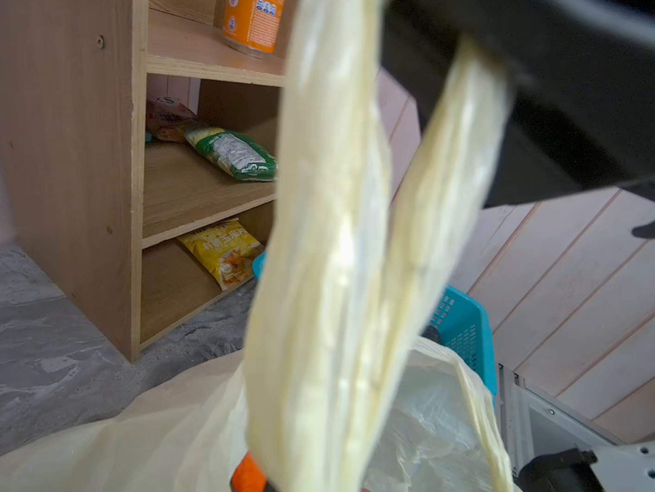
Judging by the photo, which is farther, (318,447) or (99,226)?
(99,226)

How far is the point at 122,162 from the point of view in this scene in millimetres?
246

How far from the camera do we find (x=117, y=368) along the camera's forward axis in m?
0.352

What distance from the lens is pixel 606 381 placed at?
57.7 cm

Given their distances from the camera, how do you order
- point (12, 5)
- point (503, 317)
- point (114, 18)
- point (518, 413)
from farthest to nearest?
point (503, 317), point (518, 413), point (12, 5), point (114, 18)

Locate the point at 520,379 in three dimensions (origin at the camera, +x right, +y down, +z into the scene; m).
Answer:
(0.367, 0.241, 0.627)

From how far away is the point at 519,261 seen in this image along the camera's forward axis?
1.896 ft

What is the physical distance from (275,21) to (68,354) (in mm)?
449

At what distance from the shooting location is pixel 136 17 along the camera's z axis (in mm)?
196

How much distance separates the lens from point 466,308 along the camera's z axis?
576 mm

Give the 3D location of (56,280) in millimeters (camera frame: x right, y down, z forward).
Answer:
(-379, 45, 400)

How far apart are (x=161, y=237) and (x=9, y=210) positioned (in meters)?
0.351

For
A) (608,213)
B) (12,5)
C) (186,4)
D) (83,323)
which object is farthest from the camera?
(608,213)

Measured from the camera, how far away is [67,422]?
0.293 meters

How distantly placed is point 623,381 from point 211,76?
0.753 metres

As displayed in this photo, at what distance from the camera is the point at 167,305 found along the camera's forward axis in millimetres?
426

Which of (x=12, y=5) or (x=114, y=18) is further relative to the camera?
(x=12, y=5)

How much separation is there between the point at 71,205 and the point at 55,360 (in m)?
0.173

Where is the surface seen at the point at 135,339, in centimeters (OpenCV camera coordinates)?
(-23.0, 10.4, 34.9)

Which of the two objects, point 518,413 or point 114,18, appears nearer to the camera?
point 114,18

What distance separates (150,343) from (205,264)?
149 millimetres

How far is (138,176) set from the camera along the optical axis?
251 millimetres

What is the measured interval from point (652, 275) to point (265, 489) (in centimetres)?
66.6
